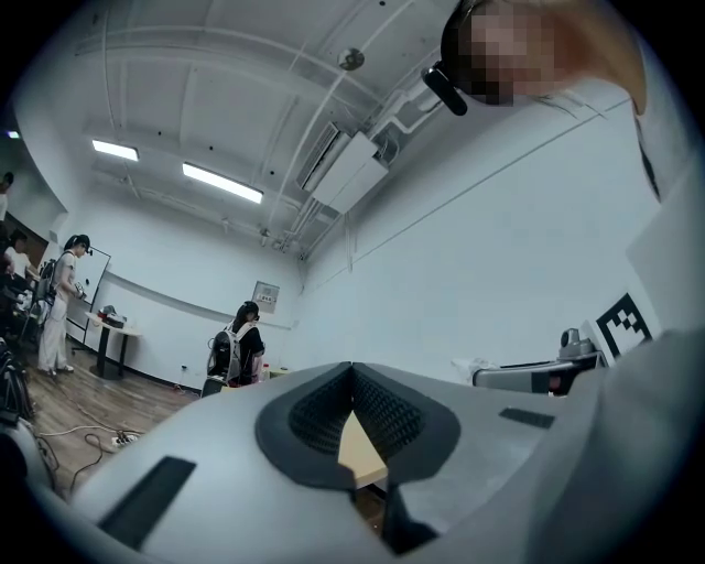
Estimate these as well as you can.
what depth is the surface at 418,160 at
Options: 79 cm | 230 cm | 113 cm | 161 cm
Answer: 161 cm
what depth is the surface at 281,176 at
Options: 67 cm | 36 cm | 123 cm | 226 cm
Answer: 226 cm
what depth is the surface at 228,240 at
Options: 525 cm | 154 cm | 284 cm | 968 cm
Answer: 284 cm
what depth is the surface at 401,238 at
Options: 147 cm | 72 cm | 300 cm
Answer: 147 cm
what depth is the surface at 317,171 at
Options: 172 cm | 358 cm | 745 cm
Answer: 172 cm
